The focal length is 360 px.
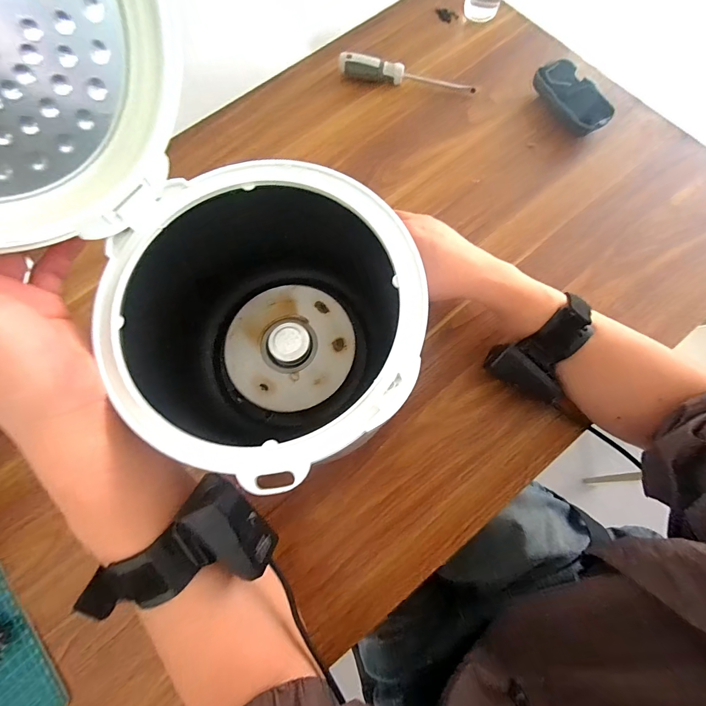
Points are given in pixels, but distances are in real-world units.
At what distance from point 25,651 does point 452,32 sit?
35.40 inches

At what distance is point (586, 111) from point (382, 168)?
0.269 m

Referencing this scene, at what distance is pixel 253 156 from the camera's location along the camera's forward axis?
1.478 feet

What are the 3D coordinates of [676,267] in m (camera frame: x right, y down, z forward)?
(0.375, -0.100, 0.418)

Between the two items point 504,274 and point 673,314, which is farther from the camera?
point 673,314

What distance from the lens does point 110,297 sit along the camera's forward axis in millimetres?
226

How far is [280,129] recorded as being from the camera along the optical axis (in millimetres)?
468

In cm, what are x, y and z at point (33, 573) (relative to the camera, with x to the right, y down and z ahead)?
(-32.1, 22.1, 36.2)

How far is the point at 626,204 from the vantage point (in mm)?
444

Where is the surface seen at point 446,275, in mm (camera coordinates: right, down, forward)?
(86, -71, 334)

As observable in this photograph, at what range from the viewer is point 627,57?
55.41 inches

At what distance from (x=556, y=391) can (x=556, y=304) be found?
89 millimetres

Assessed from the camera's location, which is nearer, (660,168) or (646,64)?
(660,168)

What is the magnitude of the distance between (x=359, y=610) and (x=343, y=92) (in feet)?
2.000

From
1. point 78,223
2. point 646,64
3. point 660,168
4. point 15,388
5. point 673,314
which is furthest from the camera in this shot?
point 646,64

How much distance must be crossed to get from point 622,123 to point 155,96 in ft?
1.798

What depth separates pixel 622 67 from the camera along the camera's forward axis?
1433 mm

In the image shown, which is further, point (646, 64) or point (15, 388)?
point (646, 64)

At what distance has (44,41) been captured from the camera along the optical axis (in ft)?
0.565

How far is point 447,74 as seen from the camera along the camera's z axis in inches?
20.51

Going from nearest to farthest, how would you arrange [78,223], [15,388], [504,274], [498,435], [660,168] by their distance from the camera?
[15,388] < [78,223] < [504,274] < [498,435] < [660,168]

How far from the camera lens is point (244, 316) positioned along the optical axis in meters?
0.325

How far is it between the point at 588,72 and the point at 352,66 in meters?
0.317
